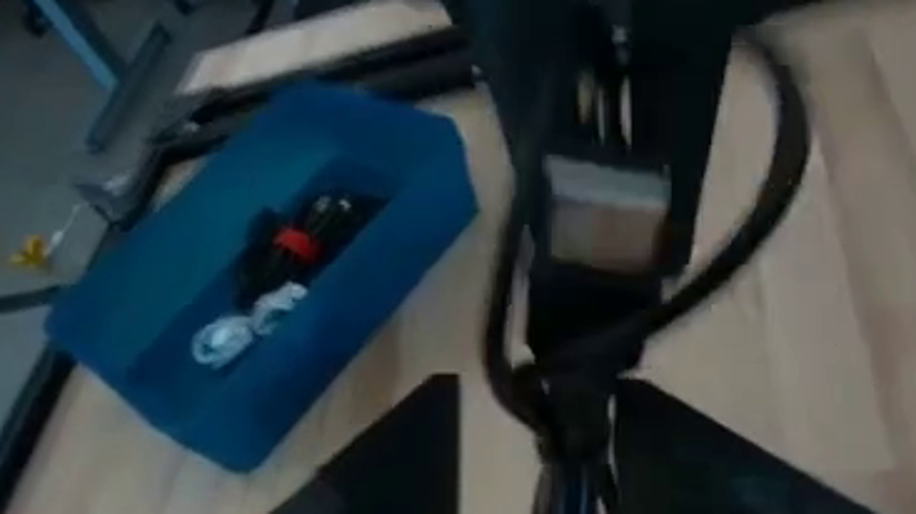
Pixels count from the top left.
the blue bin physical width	27.3 centimeters.
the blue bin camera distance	64.0 centimeters.
